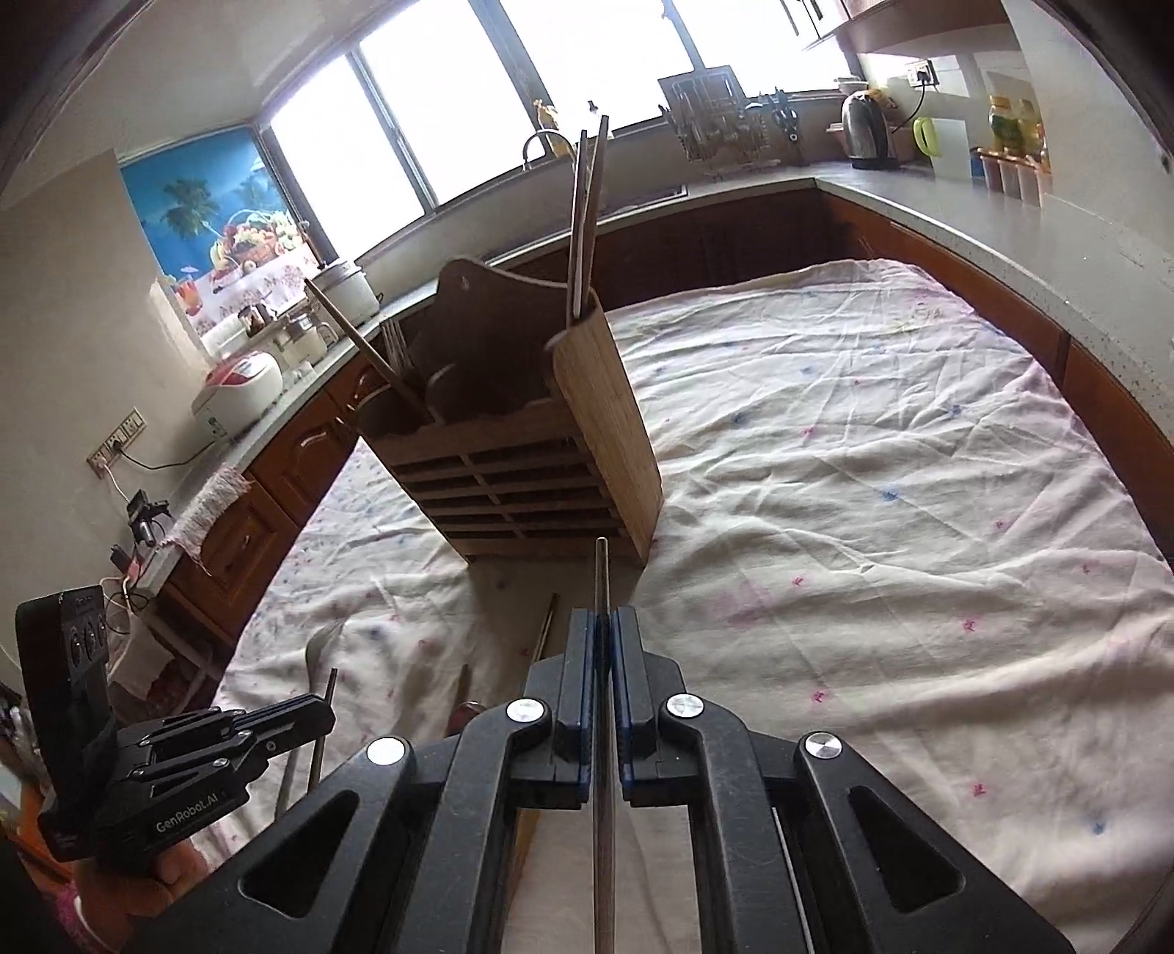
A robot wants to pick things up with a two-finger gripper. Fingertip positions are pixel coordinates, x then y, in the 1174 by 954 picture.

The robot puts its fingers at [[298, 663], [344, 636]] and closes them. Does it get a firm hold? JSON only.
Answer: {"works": true}

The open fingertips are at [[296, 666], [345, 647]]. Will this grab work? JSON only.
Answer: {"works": true}

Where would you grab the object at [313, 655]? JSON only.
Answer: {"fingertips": [[303, 661], [338, 644]]}

